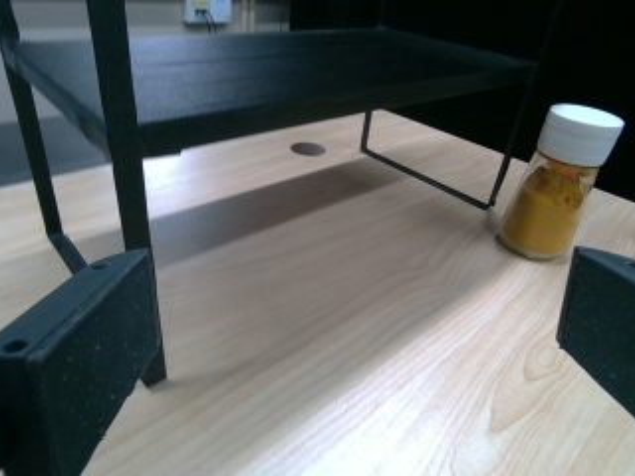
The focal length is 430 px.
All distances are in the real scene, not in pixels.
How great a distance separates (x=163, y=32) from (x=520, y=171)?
4.470 ft

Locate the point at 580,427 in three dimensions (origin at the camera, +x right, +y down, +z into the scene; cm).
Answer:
(16.8, 12.2, 27.7)

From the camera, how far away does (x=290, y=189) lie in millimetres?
532

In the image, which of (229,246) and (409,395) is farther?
(229,246)

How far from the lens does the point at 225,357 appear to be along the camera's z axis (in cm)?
29.3

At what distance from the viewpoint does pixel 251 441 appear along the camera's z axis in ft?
0.79

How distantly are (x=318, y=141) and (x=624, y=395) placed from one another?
2.104ft

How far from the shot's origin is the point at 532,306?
1.260 ft

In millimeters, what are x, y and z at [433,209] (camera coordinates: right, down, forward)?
(142, -35, 530)

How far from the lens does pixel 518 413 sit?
281 mm

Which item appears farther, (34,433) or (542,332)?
(542,332)

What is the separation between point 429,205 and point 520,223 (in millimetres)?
117

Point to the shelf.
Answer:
(266, 80)

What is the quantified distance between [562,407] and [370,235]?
233 millimetres

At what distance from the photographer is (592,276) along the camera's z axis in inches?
3.30

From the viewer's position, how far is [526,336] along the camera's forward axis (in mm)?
348

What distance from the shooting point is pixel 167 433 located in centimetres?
24.0

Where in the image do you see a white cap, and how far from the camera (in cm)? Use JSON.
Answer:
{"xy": [580, 133], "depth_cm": 40.9}

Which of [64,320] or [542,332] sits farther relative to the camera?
[542,332]
